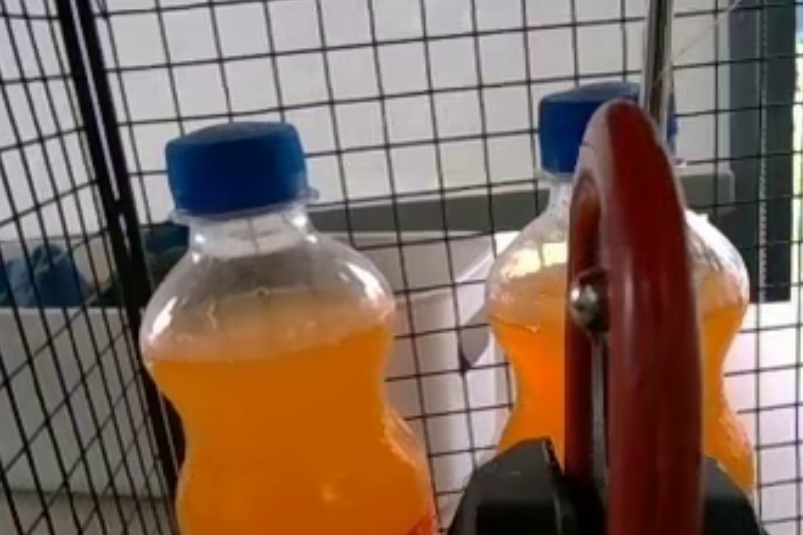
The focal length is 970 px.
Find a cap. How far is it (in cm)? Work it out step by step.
Location: (227, 169)
Opposite edges: (168, 177), (303, 159)
Apparent size = sqrt((303 - 168)^2 + (177 - 159)^2) = 136 px
Real size: about 2.8 cm
Distance from the camera = focal length * real size / apparent size = 970 * 2.8 / 136 = 20.0 cm
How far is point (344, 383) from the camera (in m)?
0.211
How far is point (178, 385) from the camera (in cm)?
20.3
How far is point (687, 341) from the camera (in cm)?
5.7
